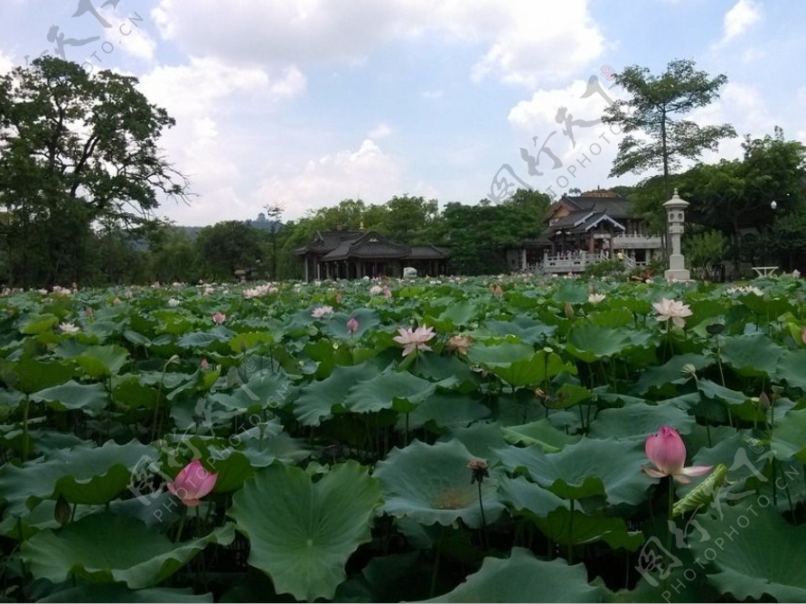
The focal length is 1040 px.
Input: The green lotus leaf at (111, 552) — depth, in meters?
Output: 2.58 m.
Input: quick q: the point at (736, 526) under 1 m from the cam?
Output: No.
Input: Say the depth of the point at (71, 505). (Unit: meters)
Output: 2.68 m.
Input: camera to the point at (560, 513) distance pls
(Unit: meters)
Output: 2.53 m.
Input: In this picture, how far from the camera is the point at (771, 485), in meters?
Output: 2.74 m.
